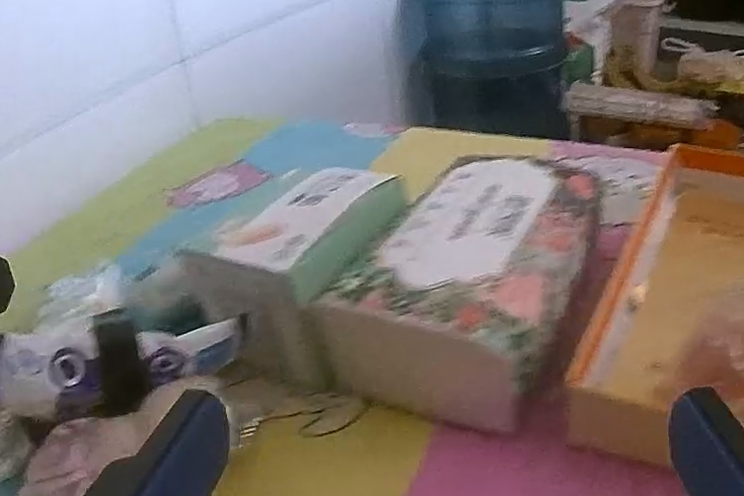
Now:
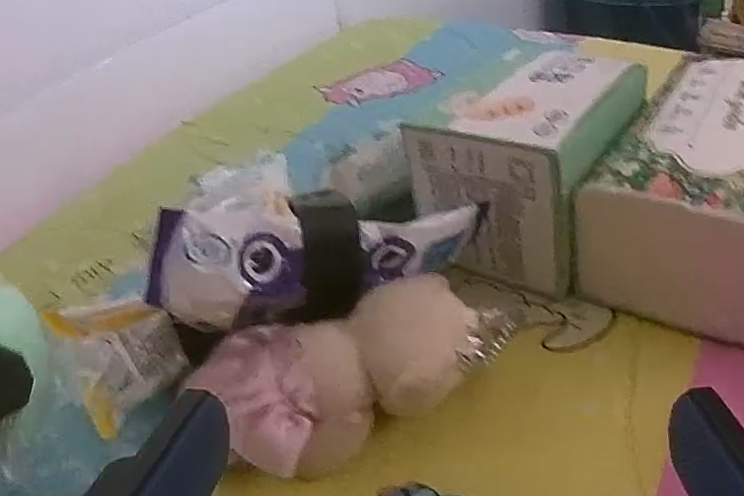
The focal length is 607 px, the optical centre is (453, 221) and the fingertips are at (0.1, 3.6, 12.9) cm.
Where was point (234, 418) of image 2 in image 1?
[54, 491]
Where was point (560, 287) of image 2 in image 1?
[320, 381]
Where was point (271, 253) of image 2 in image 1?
[74, 363]
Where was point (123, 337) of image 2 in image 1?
out of view
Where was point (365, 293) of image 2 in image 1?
[149, 392]
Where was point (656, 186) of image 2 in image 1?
[369, 301]
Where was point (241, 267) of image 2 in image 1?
[52, 375]
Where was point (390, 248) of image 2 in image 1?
[164, 356]
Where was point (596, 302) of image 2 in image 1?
[352, 393]
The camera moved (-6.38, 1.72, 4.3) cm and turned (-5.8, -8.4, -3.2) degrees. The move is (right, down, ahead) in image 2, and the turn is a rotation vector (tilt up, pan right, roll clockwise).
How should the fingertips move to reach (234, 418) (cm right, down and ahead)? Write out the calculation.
In image 1: (54, 491)
Lens distortion: too large to triangulate
Estimated depth: about 16.5 cm
Right of the camera: about -6.5 cm
Down from the camera: about 5.8 cm
Offset = (right, down, depth) - fingertips = (-6.5, 5.8, 16.5) - (0.1, 3.6, 12.9) = (-6.6, 2.2, 3.6) cm
Between the fingers? no
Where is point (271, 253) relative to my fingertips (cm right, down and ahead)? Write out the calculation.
In image 1: (74, 363)
Lens distortion: too large to triangulate
Estimated depth: about 18.3 cm
Right of the camera = (x - centre x) * depth / focal length = (271 - 453) * 18.3 / 607 = -5.5 cm
Down from the camera = (y - centre y) * depth / focal length = (253 - 221) * 18.3 / 607 = 1.0 cm
Offset = (right, down, depth) - fingertips = (-5.5, 1.0, 18.3) - (0.1, 3.6, 12.9) = (-5.6, -2.6, 5.4) cm
Between the fingers? no
